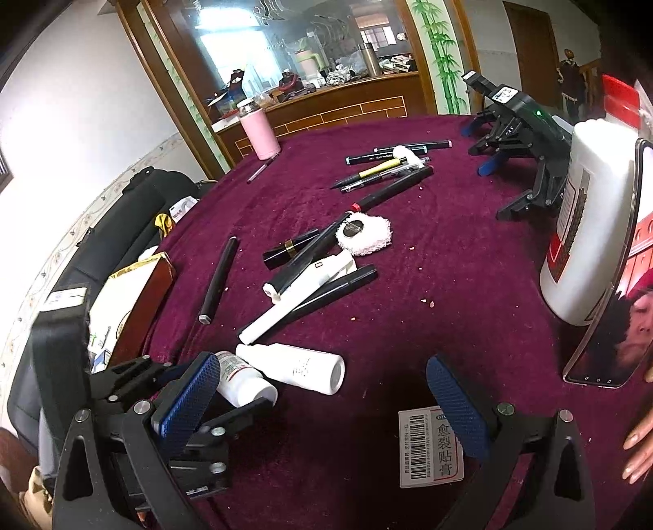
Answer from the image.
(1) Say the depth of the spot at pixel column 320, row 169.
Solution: About 0.446 metres.
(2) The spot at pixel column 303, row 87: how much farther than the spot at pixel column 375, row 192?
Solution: About 0.711 metres.
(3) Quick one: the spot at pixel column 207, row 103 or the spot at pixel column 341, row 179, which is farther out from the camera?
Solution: The spot at pixel column 207, row 103.
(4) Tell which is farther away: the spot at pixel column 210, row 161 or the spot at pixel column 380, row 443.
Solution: The spot at pixel column 210, row 161.
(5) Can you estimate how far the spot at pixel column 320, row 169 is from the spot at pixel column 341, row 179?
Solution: About 0.077 metres.
